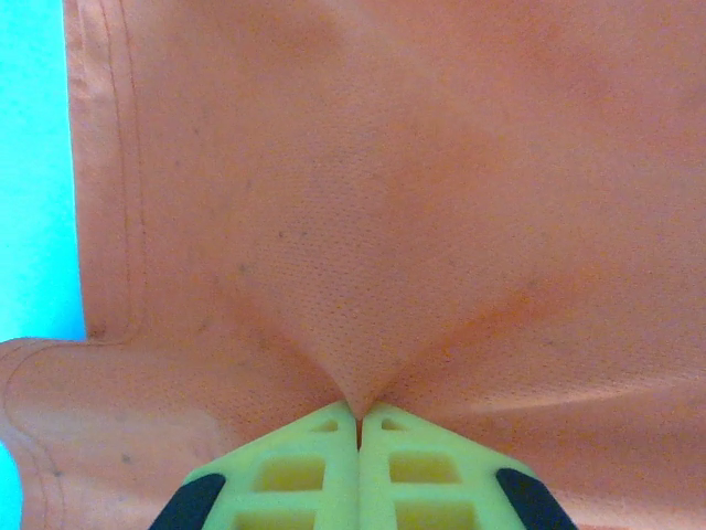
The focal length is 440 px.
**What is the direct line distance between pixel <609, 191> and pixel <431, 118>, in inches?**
The distance from pixel <609, 191> to pixel <431, 118> is 1.8 inches.

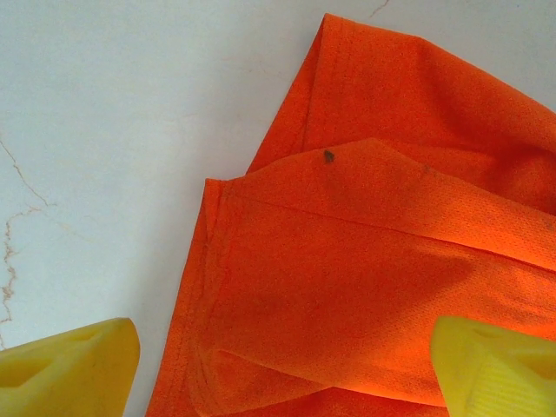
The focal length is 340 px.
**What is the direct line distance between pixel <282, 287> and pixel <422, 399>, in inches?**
The distance from pixel <282, 287> to pixel <422, 399> is 3.4 inches.

